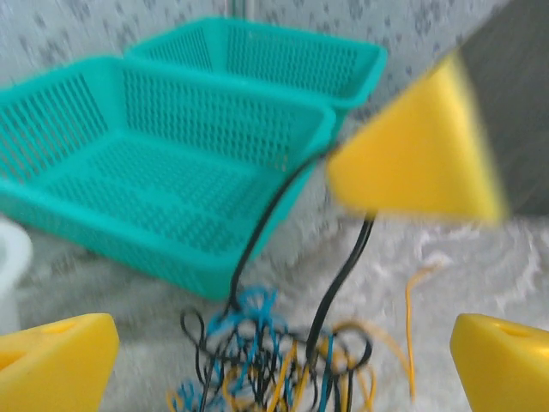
- If only the gripper can move, must it move right to line up with the white basket at (15, 246)?
= No.
- Destination is the teal basket at (153, 165). Moving the white basket at (15, 246) there: closer to the camera or farther from the camera?
= farther
- Vertical direction only, in the image: which way is the teal basket at (153, 165) from the white basket at (15, 246), up or down?
= up
